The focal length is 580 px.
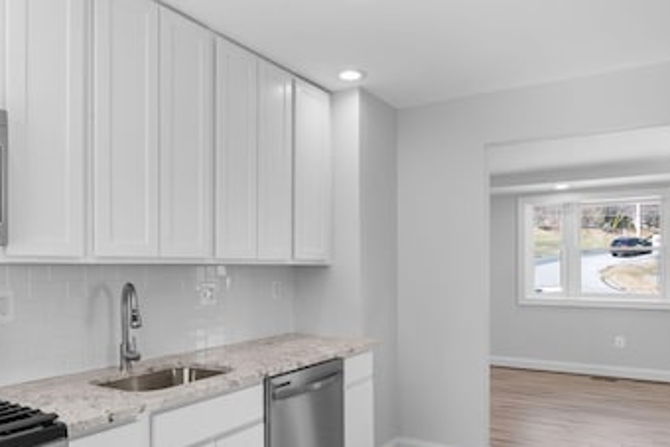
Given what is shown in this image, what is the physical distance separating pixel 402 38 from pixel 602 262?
5.37m

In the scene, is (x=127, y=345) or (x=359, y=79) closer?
(x=127, y=345)

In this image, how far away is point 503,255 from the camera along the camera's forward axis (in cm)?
769

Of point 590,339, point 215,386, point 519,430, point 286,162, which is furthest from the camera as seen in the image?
point 590,339

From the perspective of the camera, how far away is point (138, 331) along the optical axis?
8.96 feet

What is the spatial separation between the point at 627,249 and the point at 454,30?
17.3 ft

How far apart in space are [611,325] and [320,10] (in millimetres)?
5882

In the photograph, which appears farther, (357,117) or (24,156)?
(357,117)

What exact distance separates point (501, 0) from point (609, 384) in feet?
17.4

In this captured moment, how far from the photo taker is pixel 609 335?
6989 millimetres

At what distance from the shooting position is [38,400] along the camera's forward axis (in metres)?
1.91

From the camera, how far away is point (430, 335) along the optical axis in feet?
13.2

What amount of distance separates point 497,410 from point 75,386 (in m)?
4.29

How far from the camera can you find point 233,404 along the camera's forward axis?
2.38 metres

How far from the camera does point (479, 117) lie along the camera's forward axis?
155 inches

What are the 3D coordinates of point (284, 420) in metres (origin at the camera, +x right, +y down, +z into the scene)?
(-0.24, 0.93, 2.68)

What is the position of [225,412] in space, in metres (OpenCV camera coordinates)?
(-0.45, 0.78, 2.33)

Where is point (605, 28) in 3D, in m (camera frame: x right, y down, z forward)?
(1.30, -0.93, 2.91)

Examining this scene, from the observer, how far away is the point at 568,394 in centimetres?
602

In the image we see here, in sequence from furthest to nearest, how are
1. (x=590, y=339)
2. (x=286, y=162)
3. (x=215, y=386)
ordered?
(x=590, y=339) → (x=286, y=162) → (x=215, y=386)

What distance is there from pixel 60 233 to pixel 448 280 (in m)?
2.64

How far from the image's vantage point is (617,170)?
641 cm

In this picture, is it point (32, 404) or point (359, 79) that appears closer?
point (32, 404)
